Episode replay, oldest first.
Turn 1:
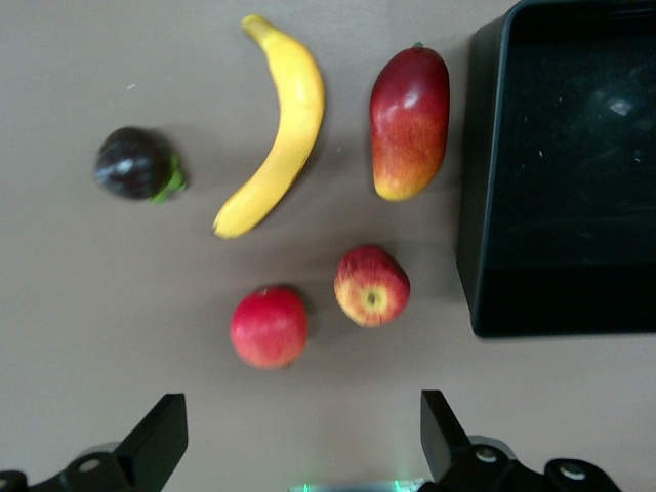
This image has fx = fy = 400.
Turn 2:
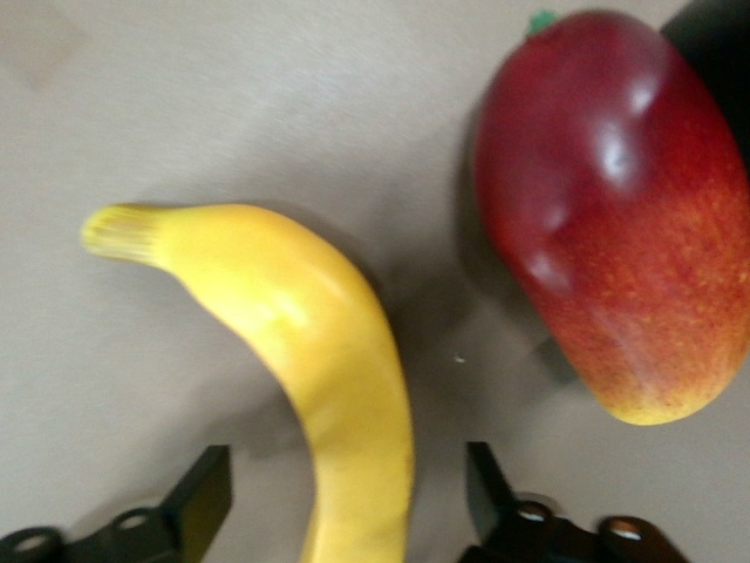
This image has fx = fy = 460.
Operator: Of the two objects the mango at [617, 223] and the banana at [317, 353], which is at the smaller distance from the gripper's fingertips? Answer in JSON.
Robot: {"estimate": "banana"}
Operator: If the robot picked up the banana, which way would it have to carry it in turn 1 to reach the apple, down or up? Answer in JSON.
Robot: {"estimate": "down"}
